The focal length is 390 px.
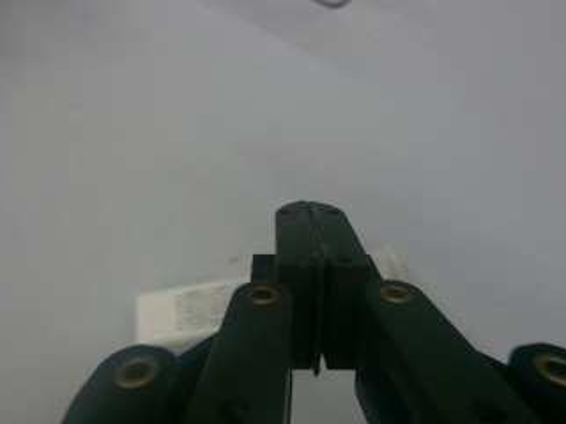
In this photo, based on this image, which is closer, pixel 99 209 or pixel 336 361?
pixel 336 361

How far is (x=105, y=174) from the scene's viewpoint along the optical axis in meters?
0.178

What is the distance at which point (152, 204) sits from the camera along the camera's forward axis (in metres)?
0.170

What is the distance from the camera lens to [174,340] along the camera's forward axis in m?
0.141

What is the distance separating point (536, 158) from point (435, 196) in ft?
0.165

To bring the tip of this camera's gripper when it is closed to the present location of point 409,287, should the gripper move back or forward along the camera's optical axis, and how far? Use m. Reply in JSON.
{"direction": "back", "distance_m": 0.039}

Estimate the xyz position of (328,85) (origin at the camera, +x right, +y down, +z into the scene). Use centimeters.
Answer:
(2.3, -6.4, 19.6)

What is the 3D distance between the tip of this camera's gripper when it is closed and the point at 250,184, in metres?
0.065

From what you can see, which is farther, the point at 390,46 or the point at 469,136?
the point at 390,46

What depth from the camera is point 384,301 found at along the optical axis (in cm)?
6.9

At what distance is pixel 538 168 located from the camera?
0.551 feet

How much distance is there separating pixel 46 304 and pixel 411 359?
148 millimetres

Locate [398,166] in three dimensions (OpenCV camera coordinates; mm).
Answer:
(51, -20, 172)

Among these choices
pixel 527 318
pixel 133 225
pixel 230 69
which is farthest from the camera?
pixel 230 69

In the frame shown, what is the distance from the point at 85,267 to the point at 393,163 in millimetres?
139

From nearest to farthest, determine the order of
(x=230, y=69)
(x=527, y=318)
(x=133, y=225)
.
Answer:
(x=527, y=318), (x=133, y=225), (x=230, y=69)

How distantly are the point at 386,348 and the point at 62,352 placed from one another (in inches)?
5.17

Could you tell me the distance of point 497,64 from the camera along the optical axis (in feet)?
0.647

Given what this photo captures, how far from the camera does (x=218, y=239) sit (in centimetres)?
16.0

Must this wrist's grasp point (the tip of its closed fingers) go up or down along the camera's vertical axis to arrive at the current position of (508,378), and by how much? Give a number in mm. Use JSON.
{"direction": "down", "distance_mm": 19}

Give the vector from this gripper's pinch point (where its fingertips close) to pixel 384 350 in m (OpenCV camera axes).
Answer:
(0.010, 0.016, -0.050)

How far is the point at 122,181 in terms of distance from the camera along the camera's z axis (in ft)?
0.577

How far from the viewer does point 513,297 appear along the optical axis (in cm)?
14.3

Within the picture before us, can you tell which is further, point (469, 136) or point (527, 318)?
point (469, 136)

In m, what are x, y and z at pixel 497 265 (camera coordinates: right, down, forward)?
(0.083, 0.021, 0.149)

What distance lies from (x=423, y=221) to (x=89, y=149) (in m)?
0.159

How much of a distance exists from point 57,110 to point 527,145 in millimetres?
231
